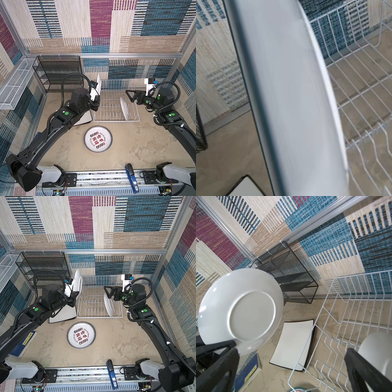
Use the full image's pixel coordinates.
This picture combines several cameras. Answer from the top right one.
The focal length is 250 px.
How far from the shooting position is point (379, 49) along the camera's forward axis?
607 mm

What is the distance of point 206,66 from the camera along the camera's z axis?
0.556 m

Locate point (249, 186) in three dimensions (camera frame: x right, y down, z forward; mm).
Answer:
(-65, 132, 451)

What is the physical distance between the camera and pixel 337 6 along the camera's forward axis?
586 millimetres

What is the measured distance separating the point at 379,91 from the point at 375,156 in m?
0.142

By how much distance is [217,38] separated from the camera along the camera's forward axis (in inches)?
20.81

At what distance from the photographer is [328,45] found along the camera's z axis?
25.24 inches

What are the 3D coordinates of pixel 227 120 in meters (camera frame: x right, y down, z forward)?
(-0.142, 0.045, 0.627)

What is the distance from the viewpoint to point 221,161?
1.822 ft

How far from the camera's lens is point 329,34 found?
623 millimetres

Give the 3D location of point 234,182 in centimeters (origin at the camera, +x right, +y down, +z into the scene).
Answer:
(-10.2, 14.2, 51.9)

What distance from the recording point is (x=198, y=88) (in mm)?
581

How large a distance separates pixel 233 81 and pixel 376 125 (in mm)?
324

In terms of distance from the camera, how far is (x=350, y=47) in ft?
2.083
